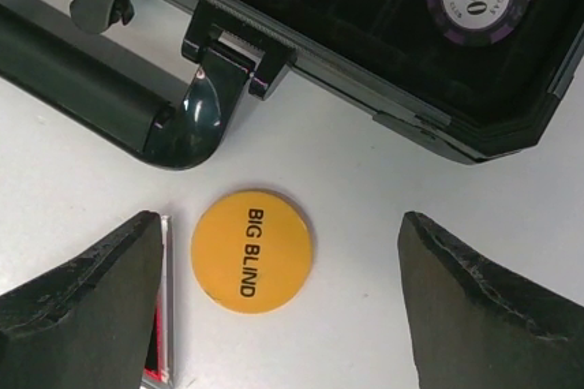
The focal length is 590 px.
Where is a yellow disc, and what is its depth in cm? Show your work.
Location: (251, 251)
Edges: (251, 191), (251, 313)
Size in the image = 313 - 191 = 122 px
Real size: about 4.7 cm
Distance from the camera = focal length * real size / size in the image = 590 * 4.7 / 122 = 22.7 cm
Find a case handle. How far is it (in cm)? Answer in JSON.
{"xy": [168, 134], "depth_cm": 21.9}
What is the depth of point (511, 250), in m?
0.230
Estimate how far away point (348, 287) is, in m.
0.232
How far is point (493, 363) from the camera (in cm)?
8.3
